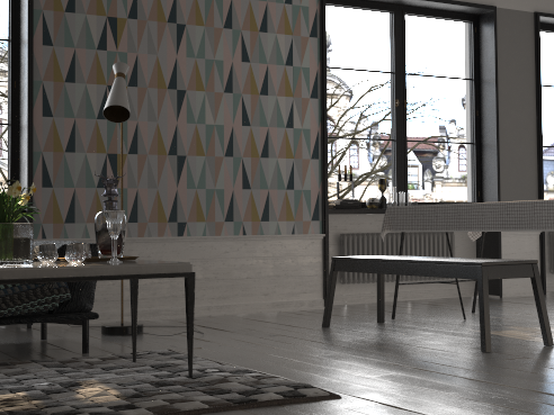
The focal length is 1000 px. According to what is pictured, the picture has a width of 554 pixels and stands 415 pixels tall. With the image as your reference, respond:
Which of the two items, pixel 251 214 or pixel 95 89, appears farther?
pixel 251 214

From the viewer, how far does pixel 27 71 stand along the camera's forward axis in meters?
6.89

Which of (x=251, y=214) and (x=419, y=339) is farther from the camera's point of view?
(x=251, y=214)

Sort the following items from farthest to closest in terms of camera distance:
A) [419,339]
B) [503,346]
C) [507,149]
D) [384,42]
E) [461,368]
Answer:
[384,42]
[507,149]
[419,339]
[503,346]
[461,368]

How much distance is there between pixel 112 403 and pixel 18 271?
0.66 m

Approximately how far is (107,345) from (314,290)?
2523mm

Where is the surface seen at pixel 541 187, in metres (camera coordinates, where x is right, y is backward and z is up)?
(2.43, -9.00, 0.19)

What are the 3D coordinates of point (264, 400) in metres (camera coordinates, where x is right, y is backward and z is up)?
(-0.04, -3.68, -0.71)

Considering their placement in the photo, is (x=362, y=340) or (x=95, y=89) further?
(x=95, y=89)

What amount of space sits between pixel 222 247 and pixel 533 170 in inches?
125

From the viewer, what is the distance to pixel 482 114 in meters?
8.95

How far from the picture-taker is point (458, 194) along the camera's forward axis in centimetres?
4711

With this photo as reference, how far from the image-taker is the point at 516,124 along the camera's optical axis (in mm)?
8925

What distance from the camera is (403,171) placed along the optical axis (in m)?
8.58

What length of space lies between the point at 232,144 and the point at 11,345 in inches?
98.0

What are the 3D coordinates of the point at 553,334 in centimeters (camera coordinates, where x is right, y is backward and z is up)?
(162, -576, -75)

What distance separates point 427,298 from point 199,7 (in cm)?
323

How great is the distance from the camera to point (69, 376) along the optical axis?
4438 millimetres

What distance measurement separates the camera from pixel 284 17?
7849mm

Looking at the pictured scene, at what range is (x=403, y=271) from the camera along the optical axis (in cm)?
571

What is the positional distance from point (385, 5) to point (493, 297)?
276 cm

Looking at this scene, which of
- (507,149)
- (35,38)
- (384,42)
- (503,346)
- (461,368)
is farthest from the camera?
(384,42)

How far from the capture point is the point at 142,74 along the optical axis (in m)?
7.30
